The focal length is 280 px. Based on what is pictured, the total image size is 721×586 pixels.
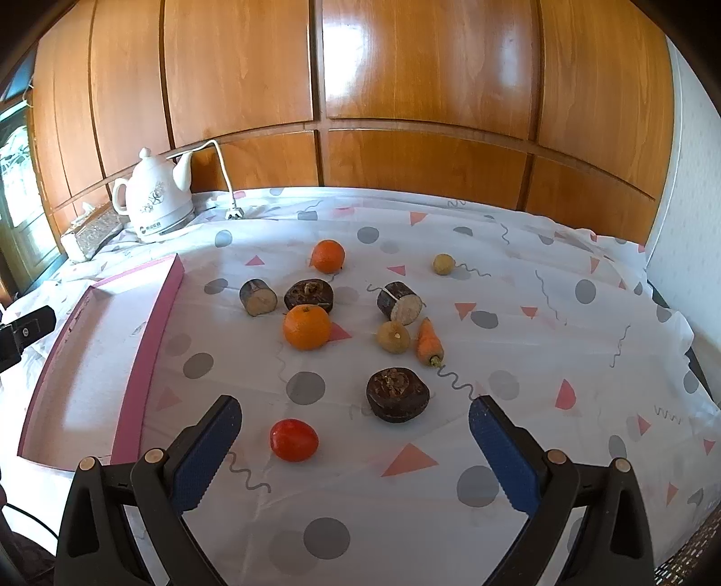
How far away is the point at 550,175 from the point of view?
1.207 ft

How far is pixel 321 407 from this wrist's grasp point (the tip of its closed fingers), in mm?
77

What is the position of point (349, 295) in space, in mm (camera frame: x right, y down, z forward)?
(-5, -20, 295)

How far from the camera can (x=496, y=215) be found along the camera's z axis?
0.431 meters

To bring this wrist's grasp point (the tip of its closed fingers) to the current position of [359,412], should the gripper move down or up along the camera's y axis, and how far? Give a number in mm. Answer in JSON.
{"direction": "down", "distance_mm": 34}

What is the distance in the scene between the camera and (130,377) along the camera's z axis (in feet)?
0.549

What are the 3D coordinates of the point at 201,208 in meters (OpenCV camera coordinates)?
(-0.344, -0.238, 0.522)

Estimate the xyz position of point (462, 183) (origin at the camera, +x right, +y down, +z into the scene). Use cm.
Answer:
(19.6, -23.9, 43.4)

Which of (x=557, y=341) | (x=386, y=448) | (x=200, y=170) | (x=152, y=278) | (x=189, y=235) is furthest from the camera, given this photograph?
(x=200, y=170)

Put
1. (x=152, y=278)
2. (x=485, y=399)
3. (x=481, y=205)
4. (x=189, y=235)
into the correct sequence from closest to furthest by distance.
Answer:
1. (x=485, y=399)
2. (x=152, y=278)
3. (x=189, y=235)
4. (x=481, y=205)

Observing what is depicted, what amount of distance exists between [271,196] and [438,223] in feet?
1.072

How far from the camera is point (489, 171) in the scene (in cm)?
40.6

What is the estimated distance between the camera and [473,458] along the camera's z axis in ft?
0.520

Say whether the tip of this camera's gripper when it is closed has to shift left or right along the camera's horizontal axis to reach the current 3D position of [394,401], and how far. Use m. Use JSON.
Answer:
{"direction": "right", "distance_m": 0.026}

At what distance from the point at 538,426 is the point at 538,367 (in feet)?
0.211

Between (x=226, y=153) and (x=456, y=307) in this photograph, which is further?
(x=226, y=153)

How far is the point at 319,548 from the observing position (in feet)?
0.385

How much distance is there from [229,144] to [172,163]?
129mm

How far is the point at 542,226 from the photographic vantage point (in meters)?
0.415

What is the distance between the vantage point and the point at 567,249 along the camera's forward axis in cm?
32.5

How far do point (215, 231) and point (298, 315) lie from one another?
26.7 centimetres

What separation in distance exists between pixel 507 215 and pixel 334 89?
0.382m

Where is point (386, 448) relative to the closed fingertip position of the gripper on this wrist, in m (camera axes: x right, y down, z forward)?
(0.021, 0.053, 0.040)

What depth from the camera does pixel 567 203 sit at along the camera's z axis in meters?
0.390

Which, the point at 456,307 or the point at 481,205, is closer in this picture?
the point at 456,307

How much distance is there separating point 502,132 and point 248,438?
0.550 m

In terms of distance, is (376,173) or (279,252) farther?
(376,173)
